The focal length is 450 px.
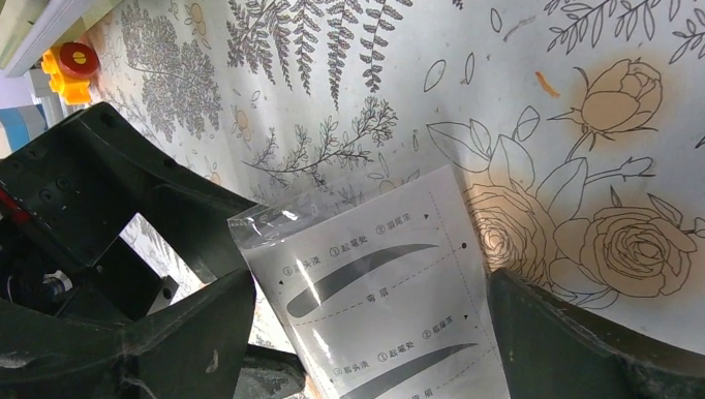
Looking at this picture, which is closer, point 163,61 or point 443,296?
point 443,296

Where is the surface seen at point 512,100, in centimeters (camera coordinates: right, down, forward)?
(4.5, -2.8, 12.6)

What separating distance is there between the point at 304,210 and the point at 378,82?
5.7cm

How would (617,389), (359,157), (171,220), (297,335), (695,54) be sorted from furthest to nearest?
(171,220) > (359,157) > (297,335) > (695,54) > (617,389)

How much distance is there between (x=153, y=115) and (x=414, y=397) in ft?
0.929

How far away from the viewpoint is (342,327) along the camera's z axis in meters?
0.131

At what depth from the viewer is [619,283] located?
4.64 inches

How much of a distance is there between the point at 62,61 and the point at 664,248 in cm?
42.3

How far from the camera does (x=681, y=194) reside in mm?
101

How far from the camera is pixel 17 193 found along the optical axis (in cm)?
17.1

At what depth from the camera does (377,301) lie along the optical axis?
130 mm

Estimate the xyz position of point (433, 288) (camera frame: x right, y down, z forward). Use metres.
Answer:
(0.025, 0.027, 0.133)

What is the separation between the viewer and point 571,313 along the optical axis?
9.6 cm

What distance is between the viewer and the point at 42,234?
0.177 meters

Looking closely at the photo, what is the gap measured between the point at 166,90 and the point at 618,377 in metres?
0.301

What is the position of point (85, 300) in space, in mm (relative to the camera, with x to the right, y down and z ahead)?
(-105, 40, 179)

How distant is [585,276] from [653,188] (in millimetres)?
32

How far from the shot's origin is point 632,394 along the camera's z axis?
6.2 centimetres

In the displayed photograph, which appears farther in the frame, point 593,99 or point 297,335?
point 297,335

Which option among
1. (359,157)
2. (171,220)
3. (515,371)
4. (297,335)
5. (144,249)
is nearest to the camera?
(515,371)

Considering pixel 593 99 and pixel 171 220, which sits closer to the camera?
pixel 593 99

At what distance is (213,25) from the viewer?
23.3cm

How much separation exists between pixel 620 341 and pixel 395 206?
0.224 feet
